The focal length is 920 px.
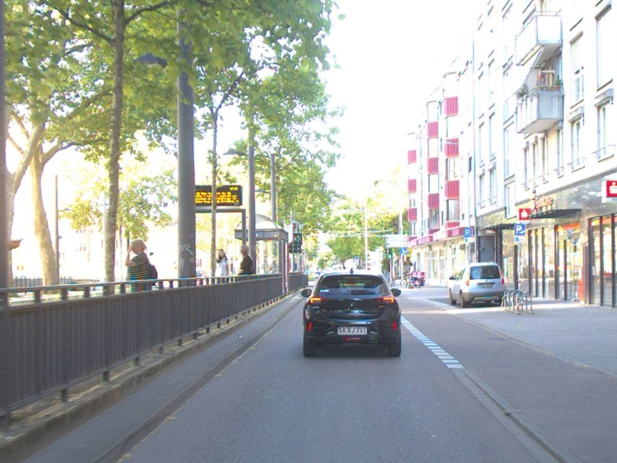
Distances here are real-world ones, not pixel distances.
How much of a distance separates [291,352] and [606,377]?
261 inches

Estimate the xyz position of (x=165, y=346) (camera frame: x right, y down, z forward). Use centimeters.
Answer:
(-190, 146, 1231)

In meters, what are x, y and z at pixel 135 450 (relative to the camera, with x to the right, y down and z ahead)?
(-1.44, 1.74, 7.65)

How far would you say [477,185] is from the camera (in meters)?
56.0

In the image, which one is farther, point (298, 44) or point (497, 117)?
point (497, 117)

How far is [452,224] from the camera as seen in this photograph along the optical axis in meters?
63.3

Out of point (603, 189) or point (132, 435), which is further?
point (603, 189)

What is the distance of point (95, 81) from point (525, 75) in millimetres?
19650

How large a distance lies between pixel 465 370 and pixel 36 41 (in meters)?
7.64

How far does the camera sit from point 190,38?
424 inches

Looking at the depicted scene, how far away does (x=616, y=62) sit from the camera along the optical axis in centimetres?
2926

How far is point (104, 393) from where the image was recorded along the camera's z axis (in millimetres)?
8995

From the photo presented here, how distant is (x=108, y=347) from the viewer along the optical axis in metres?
9.42

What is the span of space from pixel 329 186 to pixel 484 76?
14.5m

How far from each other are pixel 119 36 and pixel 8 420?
269 inches

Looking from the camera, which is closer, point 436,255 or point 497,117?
point 497,117

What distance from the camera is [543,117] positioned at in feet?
117

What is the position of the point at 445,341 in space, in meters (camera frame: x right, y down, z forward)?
(3.02, 2.32, 19.99)

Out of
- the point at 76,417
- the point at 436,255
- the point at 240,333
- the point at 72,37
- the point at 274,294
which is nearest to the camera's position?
the point at 76,417

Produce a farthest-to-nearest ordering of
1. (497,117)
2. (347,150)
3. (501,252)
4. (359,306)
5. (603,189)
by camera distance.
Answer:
(501,252) > (497,117) > (347,150) > (603,189) > (359,306)

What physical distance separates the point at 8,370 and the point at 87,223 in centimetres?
6527

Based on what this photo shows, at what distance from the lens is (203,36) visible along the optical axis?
10945 millimetres

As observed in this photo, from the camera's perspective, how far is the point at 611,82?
1180 inches
